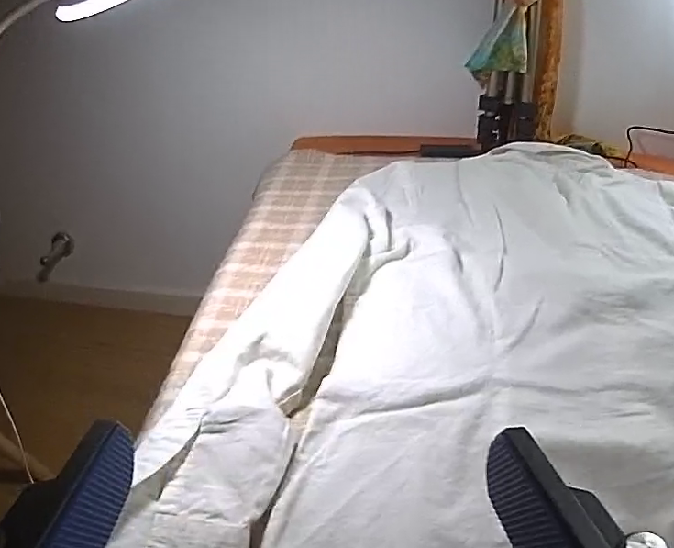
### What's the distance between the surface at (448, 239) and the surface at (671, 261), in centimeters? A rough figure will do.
Around 23 cm.

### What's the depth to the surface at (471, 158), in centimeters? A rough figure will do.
Around 68 cm.

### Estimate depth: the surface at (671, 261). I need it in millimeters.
I'd say 486 mm.

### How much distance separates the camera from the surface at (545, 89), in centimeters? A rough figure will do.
It's 67 cm away.

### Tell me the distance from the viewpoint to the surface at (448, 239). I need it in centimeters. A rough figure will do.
Roughly 53 cm from the viewpoint.

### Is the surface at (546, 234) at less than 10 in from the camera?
no

